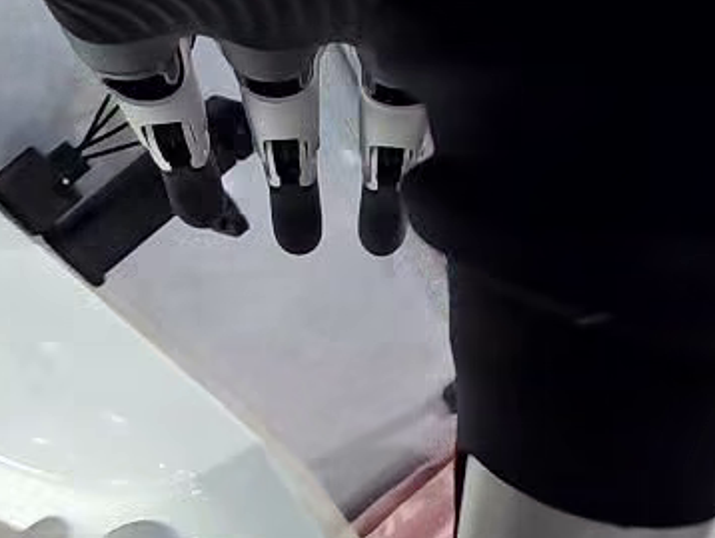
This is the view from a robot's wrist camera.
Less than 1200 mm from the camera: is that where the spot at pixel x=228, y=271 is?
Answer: yes
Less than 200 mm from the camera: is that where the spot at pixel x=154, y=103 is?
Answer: yes
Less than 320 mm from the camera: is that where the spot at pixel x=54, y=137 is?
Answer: no
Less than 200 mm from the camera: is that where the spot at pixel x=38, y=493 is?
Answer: no
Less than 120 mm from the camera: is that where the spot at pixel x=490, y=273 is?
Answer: yes
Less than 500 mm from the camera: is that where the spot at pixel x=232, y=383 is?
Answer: no
